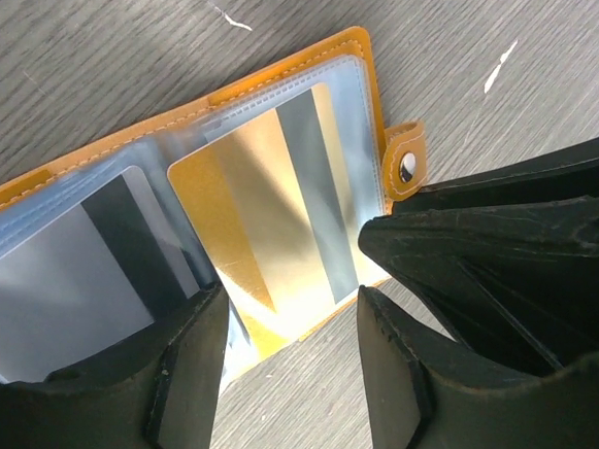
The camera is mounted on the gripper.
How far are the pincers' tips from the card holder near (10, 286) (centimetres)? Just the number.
7.9
